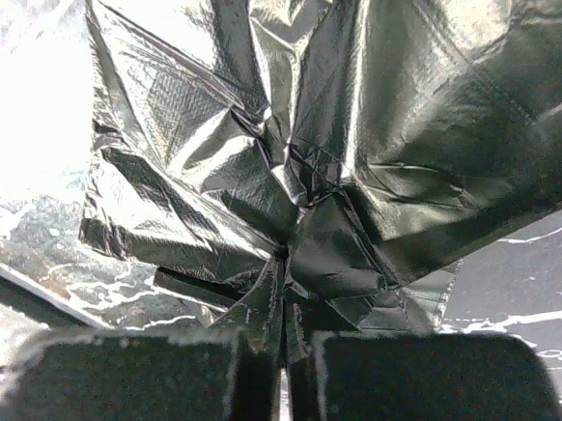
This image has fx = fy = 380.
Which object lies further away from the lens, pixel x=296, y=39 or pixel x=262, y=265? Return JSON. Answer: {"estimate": "pixel x=262, y=265"}
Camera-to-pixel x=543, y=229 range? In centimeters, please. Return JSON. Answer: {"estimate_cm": 13}
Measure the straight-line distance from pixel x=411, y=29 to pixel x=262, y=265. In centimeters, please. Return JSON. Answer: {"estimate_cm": 9}
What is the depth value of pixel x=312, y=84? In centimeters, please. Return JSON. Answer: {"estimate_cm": 10}
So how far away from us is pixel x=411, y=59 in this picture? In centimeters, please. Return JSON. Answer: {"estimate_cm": 9}
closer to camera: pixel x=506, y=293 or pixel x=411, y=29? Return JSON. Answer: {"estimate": "pixel x=411, y=29"}
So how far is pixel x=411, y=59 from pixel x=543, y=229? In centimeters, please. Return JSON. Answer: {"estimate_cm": 8}
